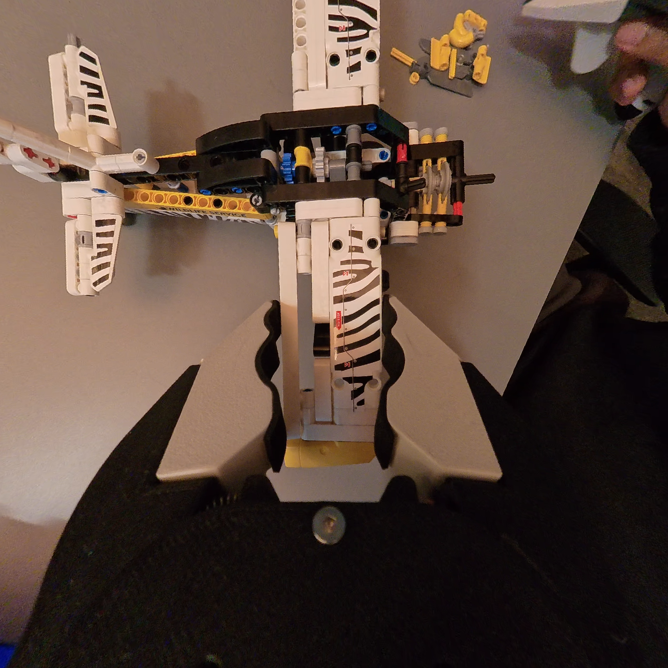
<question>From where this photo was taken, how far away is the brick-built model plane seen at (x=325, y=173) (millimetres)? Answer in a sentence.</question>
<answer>Judging by eye, the brick-built model plane seen at (x=325, y=173) is 135 mm from the camera.</answer>
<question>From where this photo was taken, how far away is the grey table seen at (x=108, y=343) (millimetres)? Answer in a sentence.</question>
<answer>Judging by eye, the grey table seen at (x=108, y=343) is 185 mm from the camera.</answer>
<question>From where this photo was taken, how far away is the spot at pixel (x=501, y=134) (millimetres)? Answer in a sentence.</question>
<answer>Judging by eye, the spot at pixel (x=501, y=134) is 262 mm from the camera.</answer>
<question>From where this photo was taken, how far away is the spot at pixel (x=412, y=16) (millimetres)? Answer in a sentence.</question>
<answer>Judging by eye, the spot at pixel (x=412, y=16) is 238 mm from the camera.</answer>
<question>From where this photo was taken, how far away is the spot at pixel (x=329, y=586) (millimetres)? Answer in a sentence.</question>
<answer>Judging by eye, the spot at pixel (x=329, y=586) is 43 mm from the camera.</answer>
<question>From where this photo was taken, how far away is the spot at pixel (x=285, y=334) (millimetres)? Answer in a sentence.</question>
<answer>Judging by eye, the spot at pixel (x=285, y=334) is 131 mm from the camera.</answer>
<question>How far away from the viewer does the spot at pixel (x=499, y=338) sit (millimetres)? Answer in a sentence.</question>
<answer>The spot at pixel (x=499, y=338) appears at a camera distance of 264 mm.</answer>
